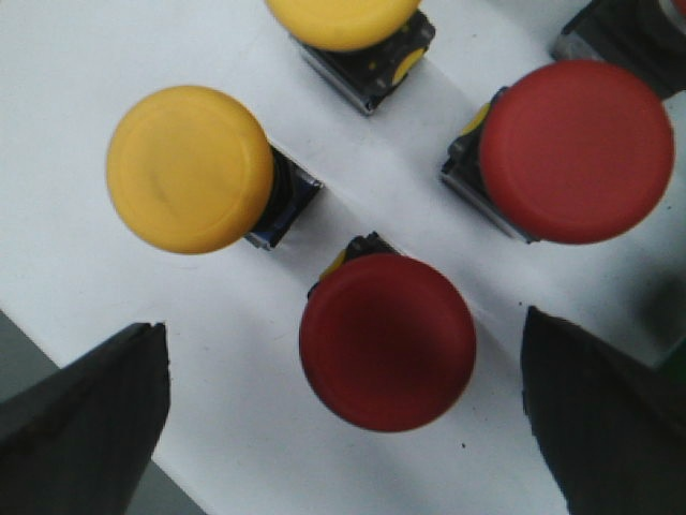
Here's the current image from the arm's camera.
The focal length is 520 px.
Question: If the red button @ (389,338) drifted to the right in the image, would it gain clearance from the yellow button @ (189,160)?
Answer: Yes

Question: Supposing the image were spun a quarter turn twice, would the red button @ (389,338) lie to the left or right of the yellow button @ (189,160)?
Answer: Left

